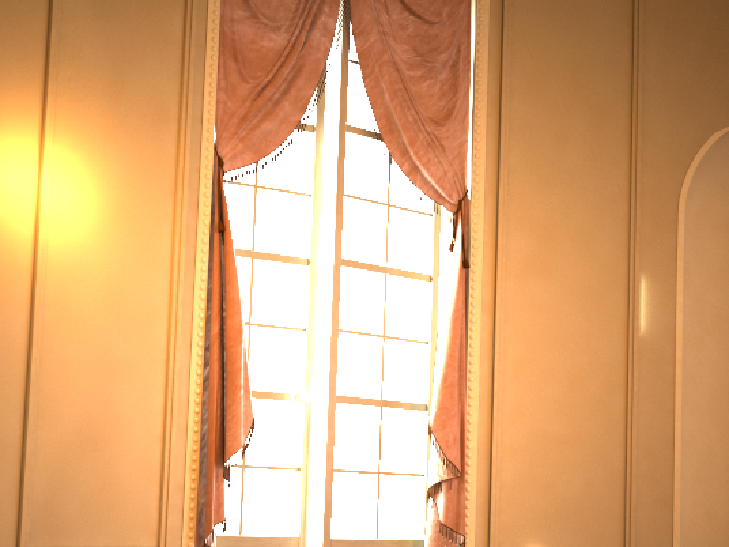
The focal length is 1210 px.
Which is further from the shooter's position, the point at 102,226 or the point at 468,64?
the point at 468,64

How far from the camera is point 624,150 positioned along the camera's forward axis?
5.91 meters

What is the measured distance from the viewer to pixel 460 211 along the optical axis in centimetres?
569

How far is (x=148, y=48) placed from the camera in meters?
4.90

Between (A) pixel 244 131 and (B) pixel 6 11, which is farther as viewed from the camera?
(A) pixel 244 131

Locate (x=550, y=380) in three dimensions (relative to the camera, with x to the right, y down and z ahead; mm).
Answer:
(866, 501, 5658)

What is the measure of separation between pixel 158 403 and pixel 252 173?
123 cm

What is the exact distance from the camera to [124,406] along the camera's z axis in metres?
4.62

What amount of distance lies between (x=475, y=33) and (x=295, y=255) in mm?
1381

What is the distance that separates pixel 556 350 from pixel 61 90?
2557 mm

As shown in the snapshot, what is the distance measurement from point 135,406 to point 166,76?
52.9 inches

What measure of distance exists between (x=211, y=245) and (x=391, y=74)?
1.24 metres

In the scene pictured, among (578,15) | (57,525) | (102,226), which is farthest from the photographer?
(578,15)

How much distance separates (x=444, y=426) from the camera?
5.39m

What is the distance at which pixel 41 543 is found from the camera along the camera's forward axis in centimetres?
426

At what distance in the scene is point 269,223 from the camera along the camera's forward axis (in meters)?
5.46

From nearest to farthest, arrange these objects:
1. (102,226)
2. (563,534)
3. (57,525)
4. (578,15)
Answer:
(57,525) < (102,226) < (563,534) < (578,15)

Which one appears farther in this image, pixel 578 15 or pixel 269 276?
pixel 578 15

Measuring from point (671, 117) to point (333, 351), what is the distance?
6.64ft

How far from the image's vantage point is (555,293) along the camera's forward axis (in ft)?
18.8

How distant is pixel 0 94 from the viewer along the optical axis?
429cm

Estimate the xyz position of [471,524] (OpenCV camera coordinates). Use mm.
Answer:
(487, 1143, 5442)

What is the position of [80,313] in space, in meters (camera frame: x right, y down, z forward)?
(-1.07, 0.15, 4.51)
